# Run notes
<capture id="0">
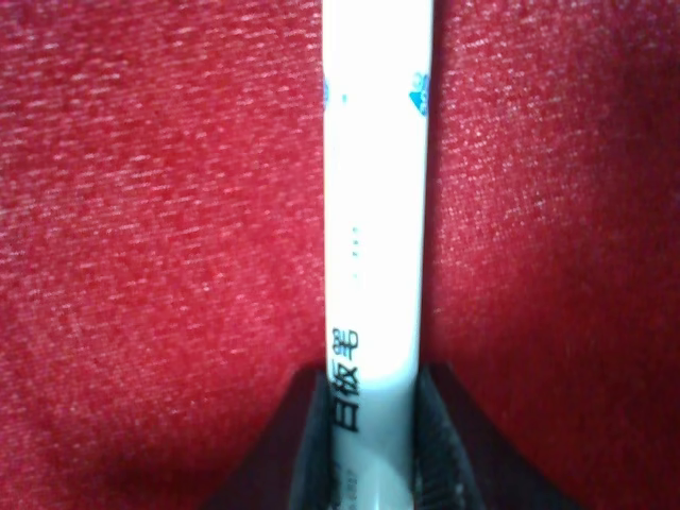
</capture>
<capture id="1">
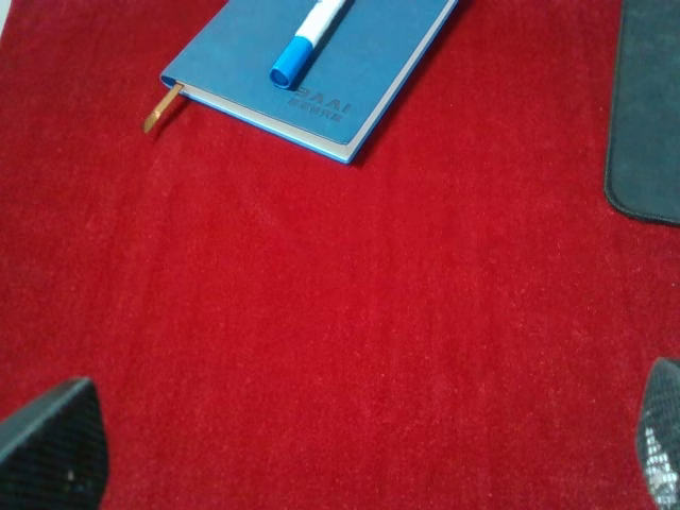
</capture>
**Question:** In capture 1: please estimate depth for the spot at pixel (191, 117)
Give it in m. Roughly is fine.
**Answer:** 0.49

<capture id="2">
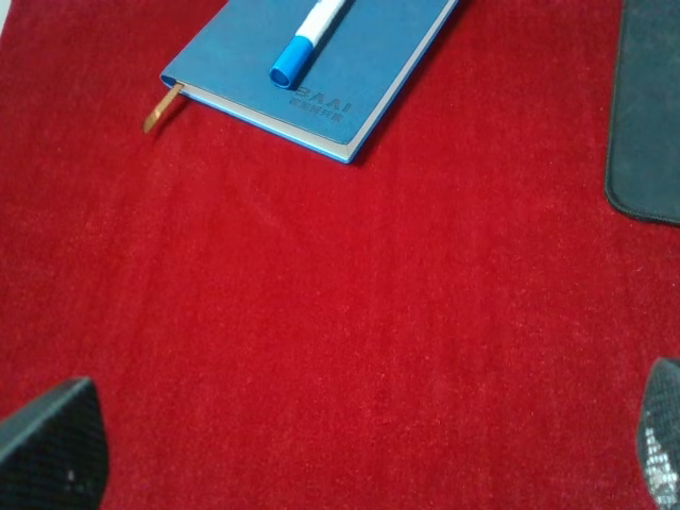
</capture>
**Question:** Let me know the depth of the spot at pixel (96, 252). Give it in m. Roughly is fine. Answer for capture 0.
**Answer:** 0.11

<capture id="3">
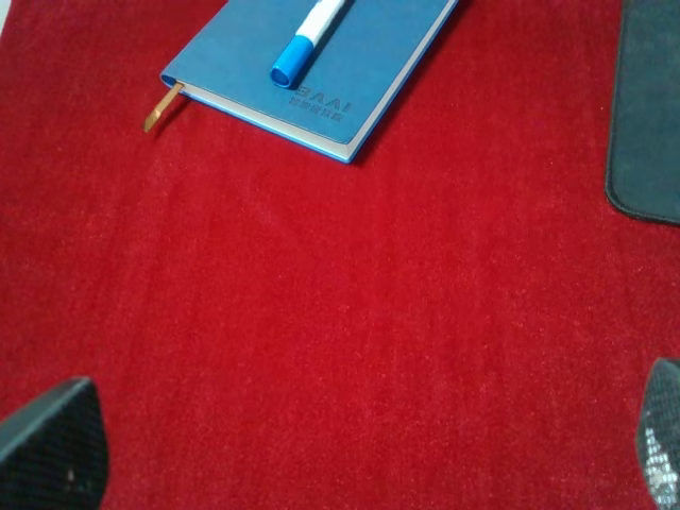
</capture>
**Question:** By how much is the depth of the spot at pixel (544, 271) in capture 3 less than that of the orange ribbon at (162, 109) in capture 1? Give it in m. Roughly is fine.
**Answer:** 0.07

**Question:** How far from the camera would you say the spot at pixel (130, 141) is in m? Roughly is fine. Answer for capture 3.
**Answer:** 0.48

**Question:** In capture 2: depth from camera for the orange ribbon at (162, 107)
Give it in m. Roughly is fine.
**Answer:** 0.47

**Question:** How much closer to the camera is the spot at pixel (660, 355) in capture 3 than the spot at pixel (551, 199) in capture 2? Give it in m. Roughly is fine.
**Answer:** 0.07

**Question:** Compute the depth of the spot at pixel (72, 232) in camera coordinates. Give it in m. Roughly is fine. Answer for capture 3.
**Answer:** 0.44

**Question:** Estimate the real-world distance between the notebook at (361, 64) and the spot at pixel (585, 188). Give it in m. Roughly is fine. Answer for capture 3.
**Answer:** 0.18

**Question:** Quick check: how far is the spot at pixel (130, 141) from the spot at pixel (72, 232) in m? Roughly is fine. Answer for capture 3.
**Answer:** 0.08

